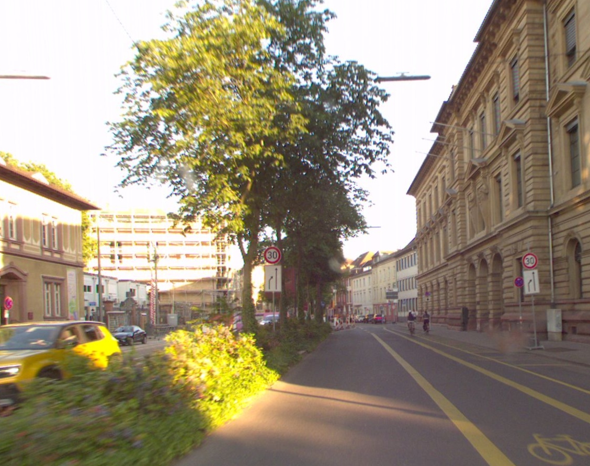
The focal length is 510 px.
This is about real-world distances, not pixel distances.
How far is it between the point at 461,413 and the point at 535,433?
1.44m

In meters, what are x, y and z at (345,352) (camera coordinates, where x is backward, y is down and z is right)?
(-18.48, 4.39, 1.96)

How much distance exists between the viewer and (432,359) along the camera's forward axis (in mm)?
15257

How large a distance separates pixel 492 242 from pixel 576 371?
58.9ft

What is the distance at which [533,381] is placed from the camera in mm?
9721

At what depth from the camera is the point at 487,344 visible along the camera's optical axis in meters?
21.5

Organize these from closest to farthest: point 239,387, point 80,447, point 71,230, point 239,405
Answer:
point 80,447, point 239,405, point 239,387, point 71,230

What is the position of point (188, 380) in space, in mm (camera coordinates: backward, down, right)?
(-7478, 2115, -1487)

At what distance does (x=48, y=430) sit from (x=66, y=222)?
3791 cm

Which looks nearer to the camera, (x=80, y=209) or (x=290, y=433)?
(x=290, y=433)

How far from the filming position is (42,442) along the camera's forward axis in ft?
14.6

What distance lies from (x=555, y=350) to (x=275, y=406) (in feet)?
40.5

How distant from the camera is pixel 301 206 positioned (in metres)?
21.1

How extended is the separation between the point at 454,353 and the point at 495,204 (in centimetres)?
1459

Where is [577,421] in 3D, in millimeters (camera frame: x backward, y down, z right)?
(-6073, 2495, 3848)

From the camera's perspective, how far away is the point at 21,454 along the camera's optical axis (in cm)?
429

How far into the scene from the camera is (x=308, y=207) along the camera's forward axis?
68.2ft

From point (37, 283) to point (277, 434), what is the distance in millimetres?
33232

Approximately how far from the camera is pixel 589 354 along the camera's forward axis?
1393cm

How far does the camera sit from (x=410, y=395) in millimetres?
8654

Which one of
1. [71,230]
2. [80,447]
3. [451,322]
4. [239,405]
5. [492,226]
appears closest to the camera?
[80,447]

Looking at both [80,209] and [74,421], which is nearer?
[74,421]

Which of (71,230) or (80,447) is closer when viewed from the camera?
(80,447)
